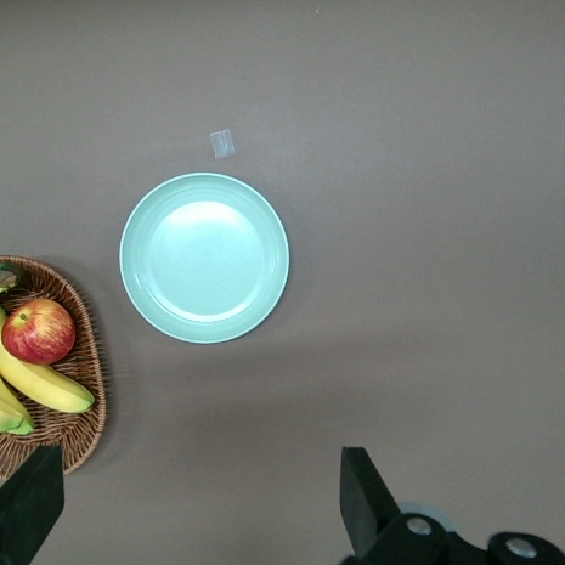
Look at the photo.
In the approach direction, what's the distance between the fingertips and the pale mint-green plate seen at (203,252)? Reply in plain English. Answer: The fingertips would draw level with the pale mint-green plate seen at (203,252) after a forward move of 40.7cm.
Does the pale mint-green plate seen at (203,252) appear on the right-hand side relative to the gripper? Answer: No
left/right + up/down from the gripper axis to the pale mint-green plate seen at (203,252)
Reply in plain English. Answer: Aligning the claw with the pale mint-green plate seen at (203,252) in the gripper's own frame takes 2.6cm left and 5.9cm up.
